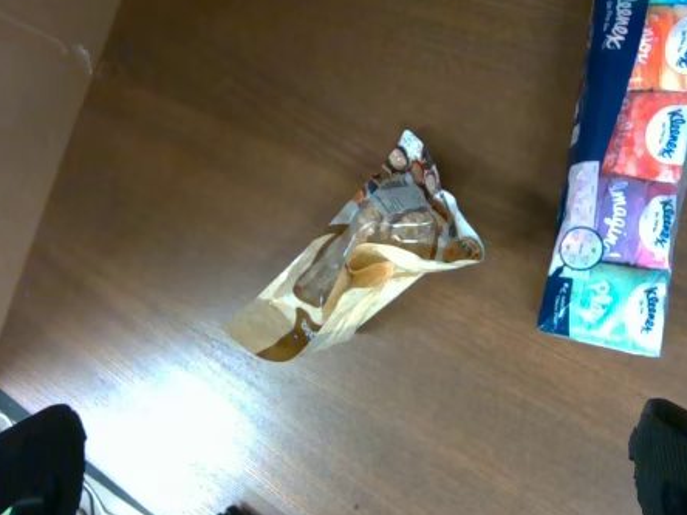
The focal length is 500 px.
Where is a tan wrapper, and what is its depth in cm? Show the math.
Position in the image: (399, 237)
Endpoints: (294, 356), (446, 192)
Size in the image = sqrt((446 - 294)^2 + (356 - 192)^2) = 224 px
Real size ≈ 16.7 cm
Distance from the camera = focal length * real size / size in the image = 500 * 16.7 / 224 = 37.3 cm
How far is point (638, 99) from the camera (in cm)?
30.7
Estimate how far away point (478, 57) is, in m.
0.402
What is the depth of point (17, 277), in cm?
56.8
